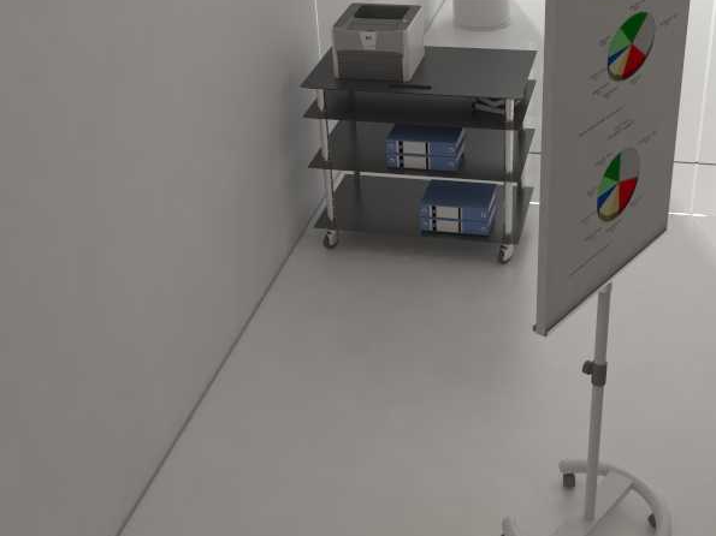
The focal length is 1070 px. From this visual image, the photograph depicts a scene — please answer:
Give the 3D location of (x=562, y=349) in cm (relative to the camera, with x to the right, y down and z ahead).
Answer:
(85, 34, 439)

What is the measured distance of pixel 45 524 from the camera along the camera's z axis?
3218 mm

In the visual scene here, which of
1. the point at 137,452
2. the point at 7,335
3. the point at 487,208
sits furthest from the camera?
the point at 487,208

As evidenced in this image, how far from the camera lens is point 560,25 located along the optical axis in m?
2.32

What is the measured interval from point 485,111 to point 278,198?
104 cm

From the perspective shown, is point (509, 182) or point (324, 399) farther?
point (509, 182)

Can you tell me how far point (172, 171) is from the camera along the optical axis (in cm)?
384

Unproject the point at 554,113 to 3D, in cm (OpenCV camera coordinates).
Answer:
(45, -35, 242)

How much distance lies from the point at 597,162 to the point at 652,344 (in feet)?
6.27

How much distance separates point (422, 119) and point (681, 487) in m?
1.94

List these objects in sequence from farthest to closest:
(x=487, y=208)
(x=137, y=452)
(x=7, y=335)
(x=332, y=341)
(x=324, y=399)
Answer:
(x=487, y=208) → (x=332, y=341) → (x=324, y=399) → (x=137, y=452) → (x=7, y=335)

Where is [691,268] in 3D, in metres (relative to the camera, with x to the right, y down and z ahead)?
(1.53, 0.00, 4.84)

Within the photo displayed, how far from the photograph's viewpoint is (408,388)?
167 inches

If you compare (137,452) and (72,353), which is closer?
(72,353)

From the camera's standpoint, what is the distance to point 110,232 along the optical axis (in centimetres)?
344

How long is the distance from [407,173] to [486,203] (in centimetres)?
40

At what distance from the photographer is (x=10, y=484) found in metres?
3.02

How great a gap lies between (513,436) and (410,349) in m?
0.68

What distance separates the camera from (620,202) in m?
2.84

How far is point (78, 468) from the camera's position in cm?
338

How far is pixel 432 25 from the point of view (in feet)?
16.7

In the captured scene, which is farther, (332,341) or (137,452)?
(332,341)

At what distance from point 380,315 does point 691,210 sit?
1.75 m
